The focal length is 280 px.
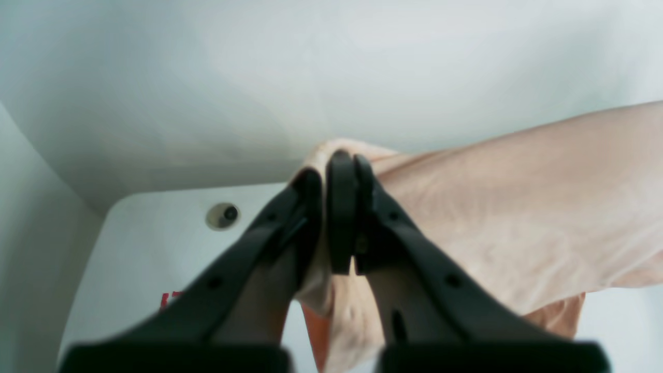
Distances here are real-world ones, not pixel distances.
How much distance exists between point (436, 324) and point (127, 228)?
0.664 m

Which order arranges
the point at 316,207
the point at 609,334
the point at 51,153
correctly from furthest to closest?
the point at 51,153 → the point at 609,334 → the point at 316,207

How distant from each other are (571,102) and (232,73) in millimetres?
696

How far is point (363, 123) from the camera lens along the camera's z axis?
60.0cm

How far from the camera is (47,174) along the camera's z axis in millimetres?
594

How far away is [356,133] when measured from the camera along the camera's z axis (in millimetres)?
615

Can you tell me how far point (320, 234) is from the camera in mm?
102

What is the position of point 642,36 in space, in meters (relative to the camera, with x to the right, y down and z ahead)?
(0.562, -0.282, 0.502)

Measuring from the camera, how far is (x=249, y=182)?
2.272ft

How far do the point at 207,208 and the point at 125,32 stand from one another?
0.333m

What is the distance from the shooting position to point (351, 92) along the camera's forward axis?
1.799 feet

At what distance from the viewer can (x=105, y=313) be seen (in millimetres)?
453

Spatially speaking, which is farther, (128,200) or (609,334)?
(128,200)

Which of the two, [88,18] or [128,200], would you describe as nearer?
[88,18]

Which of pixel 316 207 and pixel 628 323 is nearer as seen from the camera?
pixel 316 207

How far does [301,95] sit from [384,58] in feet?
0.549

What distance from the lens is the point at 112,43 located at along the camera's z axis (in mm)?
457

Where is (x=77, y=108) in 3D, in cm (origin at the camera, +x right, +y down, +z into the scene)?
(-49.3, -15.5, 52.7)

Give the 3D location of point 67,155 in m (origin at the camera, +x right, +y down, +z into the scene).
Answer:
(-0.582, -0.074, 0.598)

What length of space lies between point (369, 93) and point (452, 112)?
7.47 inches

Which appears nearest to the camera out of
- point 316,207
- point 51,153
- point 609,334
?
point 316,207

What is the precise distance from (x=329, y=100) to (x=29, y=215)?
648 mm

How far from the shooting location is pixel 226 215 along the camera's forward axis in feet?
1.887
